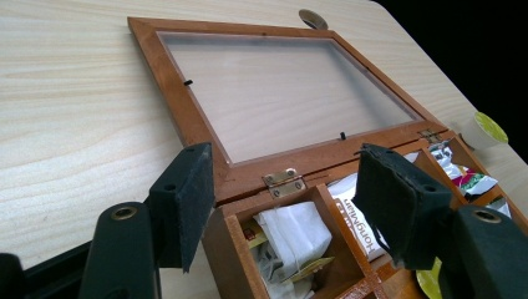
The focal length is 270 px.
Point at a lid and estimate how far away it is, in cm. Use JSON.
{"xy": [278, 95], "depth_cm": 27.6}
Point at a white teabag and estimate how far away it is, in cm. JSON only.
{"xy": [294, 227], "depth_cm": 15.0}
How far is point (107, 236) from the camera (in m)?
0.058
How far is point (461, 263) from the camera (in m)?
0.061
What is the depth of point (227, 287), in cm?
14.5
